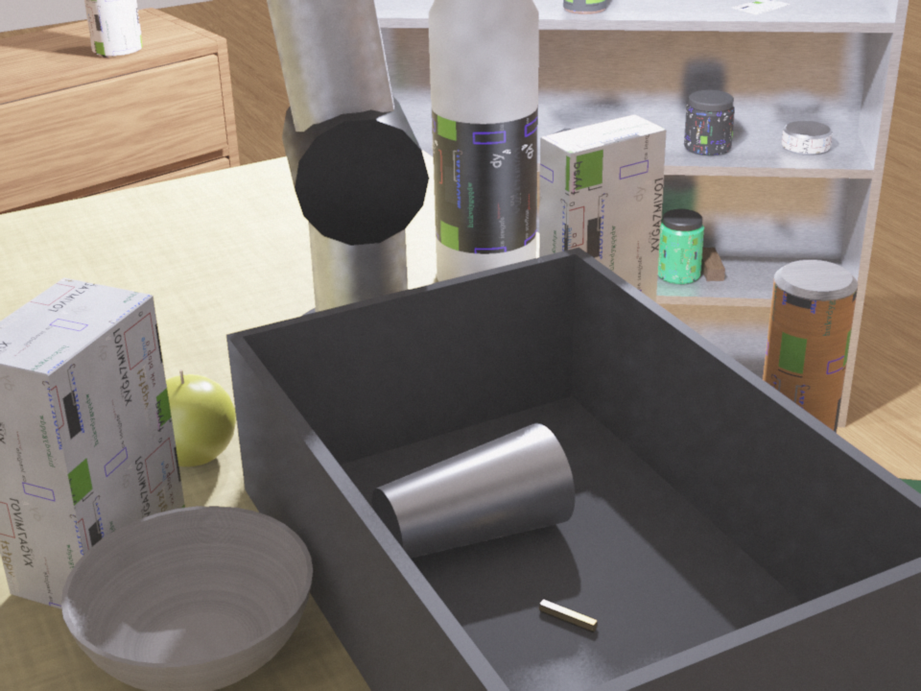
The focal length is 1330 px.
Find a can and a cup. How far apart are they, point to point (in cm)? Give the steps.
Can: at (811, 336), depth ≈ 85.6 cm
Cup: at (480, 494), depth ≈ 79.8 cm
Difference across the image ≈ 23.4 cm
Depth difference = 85.6 - 79.8 = 5.8 cm
Distance = sqrt(difference across the image^2 + depth difference^2) = sqrt(23.4^2 + 5.8^2) = 24.1 cm
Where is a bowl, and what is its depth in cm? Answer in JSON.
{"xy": [188, 597], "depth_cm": 79.2}
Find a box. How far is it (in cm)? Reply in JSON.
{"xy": [80, 430], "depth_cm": 73.7}
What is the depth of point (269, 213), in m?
1.29
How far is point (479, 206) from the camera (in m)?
1.09
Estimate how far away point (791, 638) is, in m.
0.60
